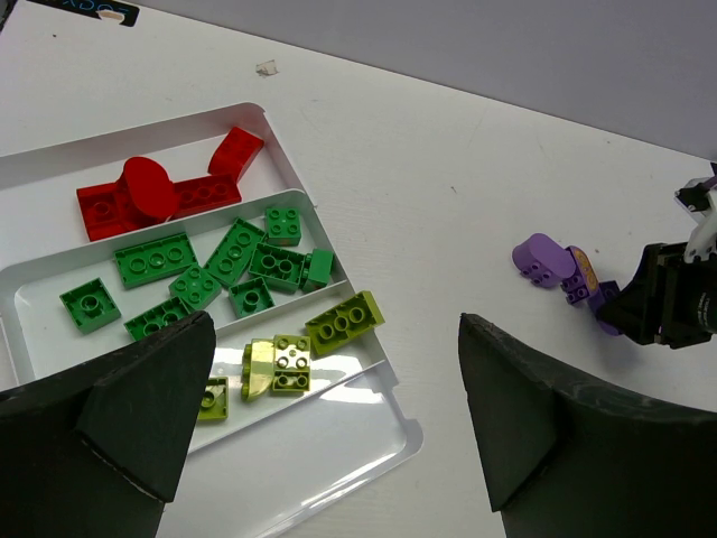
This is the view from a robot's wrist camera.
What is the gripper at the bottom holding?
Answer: The gripper at the bottom is not holding anything.
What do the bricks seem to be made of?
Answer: The bricks seem to be made of plastic.
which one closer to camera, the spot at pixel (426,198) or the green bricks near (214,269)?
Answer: The green bricks near (214,269).
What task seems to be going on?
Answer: Sorting toy bricks by colour
